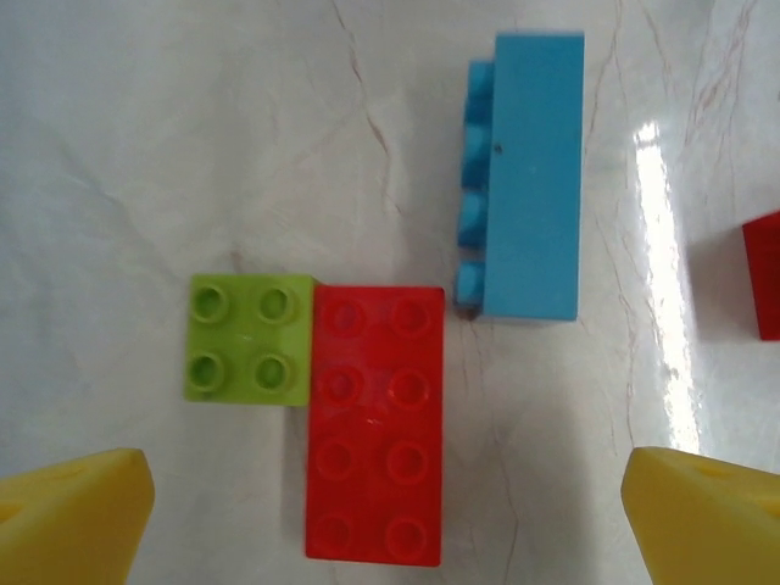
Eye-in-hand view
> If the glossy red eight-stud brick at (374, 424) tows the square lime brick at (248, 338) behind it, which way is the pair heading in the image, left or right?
Right.
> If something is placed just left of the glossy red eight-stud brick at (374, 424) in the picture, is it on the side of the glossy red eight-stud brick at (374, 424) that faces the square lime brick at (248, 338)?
Yes.
